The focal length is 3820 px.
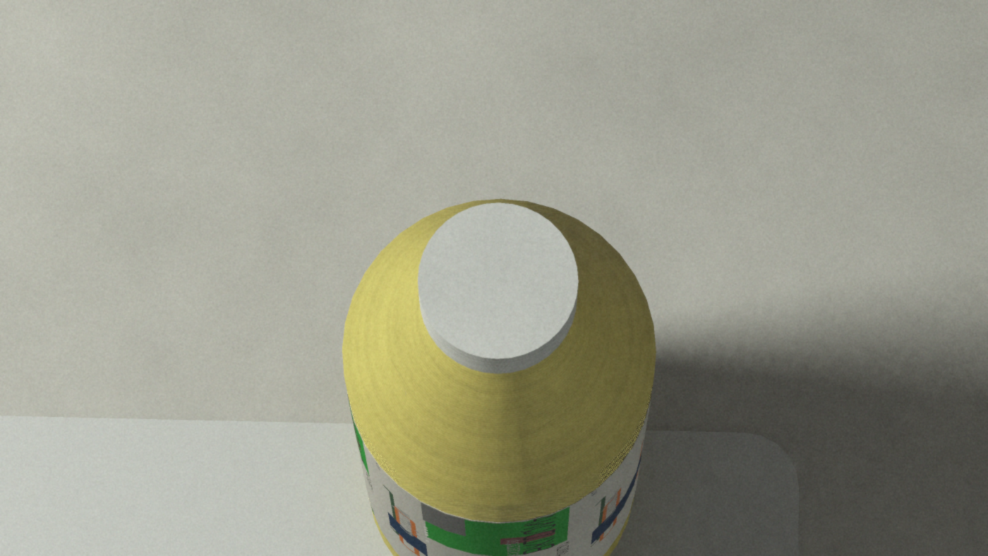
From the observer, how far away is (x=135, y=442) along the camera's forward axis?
906 mm

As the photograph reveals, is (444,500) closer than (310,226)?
Yes

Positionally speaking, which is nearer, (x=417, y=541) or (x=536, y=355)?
(x=536, y=355)

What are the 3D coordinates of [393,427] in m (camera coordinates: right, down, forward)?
(-0.020, 0.030, 0.758)

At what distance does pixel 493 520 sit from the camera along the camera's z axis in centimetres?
78.0

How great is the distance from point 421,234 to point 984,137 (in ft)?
0.68

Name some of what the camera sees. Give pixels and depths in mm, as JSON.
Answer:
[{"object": "bottle", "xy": [499, 384], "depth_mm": 733}]

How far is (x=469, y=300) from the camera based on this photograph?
0.71m

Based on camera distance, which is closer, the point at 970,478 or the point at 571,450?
the point at 571,450

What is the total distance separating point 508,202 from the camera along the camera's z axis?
0.78 m

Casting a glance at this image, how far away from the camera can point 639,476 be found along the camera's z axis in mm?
903

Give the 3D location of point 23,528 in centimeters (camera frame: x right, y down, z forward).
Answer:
(-11.1, 5.9, 90.1)

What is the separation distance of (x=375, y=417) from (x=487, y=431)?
28 mm

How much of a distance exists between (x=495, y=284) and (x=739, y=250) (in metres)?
0.21

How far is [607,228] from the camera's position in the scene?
918 mm

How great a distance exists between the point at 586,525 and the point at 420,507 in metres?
0.04

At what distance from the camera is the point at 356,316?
0.77 meters

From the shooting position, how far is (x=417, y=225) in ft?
2.54
